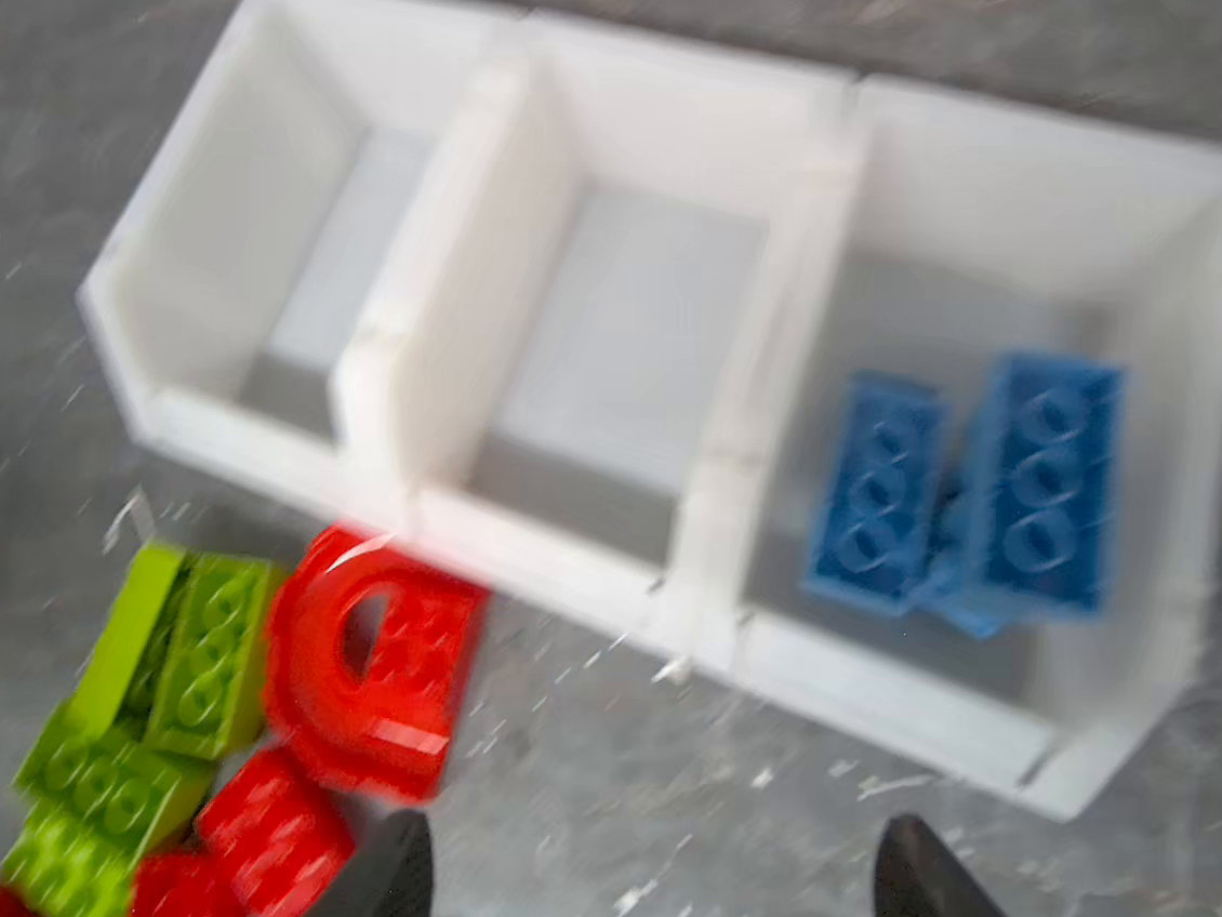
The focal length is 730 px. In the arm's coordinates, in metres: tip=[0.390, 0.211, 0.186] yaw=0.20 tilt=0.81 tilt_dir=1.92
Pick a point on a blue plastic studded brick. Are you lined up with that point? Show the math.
Blue plastic studded brick: pixel (869, 544)
Where the gripper would land if it went straight down: (727, 749)
Offset right in the image ~ 0.048 m
Offset up in the image ~ 0.058 m
Image right, in the arm's axes = (cos(yaw), sin(yaw)) = (cos(0.20), sin(0.20)) = (0.980, 0.199)
Image up, in the arm's axes = (-sin(yaw), cos(yaw)) = (-0.199, 0.980)
Move = offset right * image right + offset up * image up = 0.048 * (0.980, 0.199) + 0.058 * (-0.199, 0.980) = (0.035, 0.066) m
Target = tip + move = (0.390, 0.211) + (0.035, 0.066) = (0.425, 0.277) m
Distance to move = sqrt(0.035**2 + 0.066**2) = 0.075 m
Lined up (within 0.02 m)? 0.075 >= 0.02, so no
